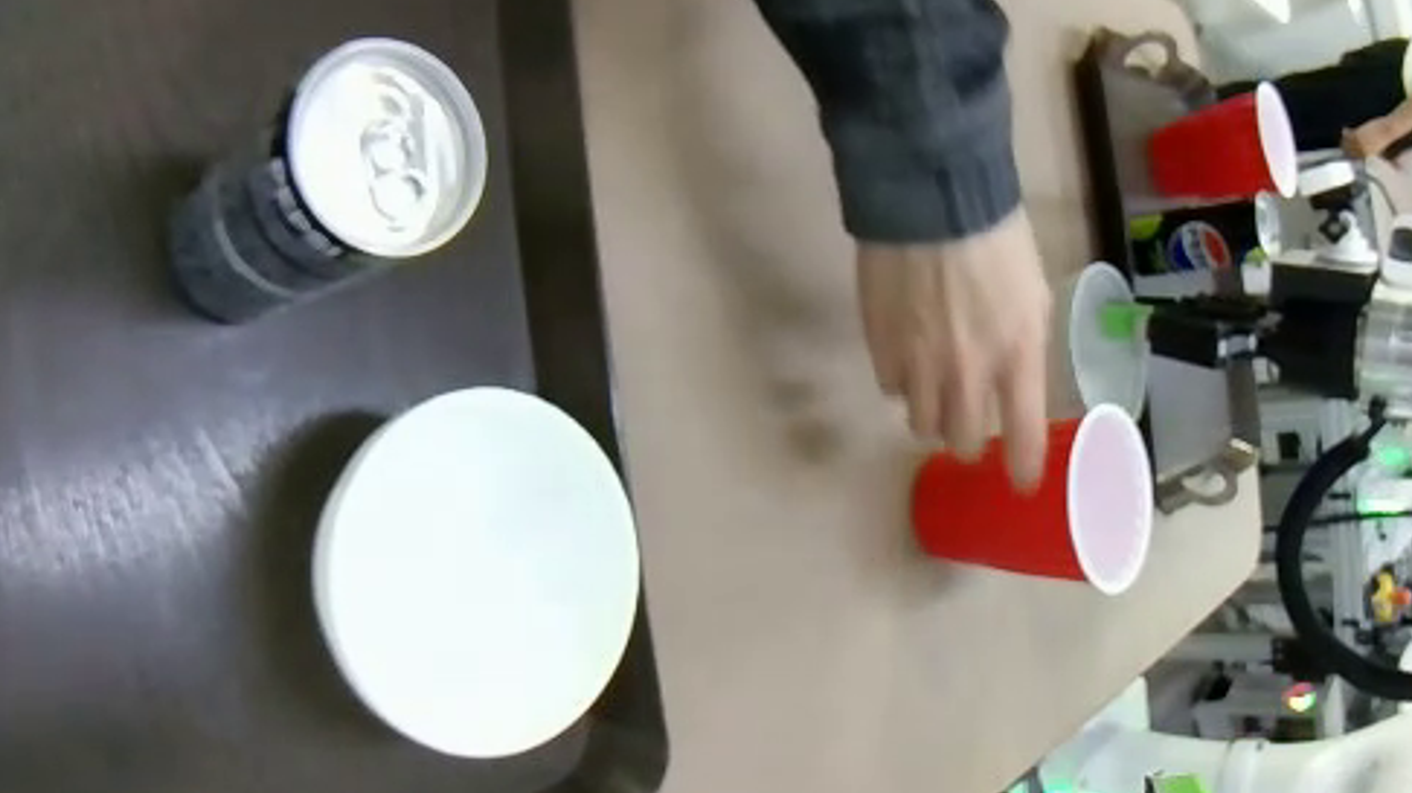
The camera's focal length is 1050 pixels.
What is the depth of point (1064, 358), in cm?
71.7
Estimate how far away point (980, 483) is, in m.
0.559
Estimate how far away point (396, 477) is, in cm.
30.0
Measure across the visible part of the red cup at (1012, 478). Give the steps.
Real size ≈ 13.1 cm
Opposite edges: (928, 461), (1153, 508)
Size in pixels = sqrt((1153 - 928)^2 + (508 - 461)^2) = 230 px
